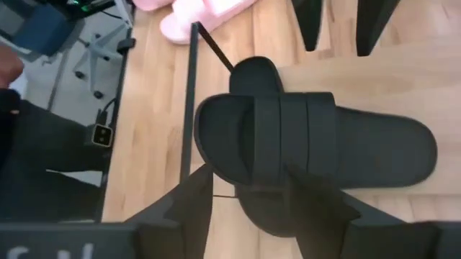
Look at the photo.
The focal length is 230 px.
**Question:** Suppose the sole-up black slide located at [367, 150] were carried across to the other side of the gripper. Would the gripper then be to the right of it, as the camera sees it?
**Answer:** yes

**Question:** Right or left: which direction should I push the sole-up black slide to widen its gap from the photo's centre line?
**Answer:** right

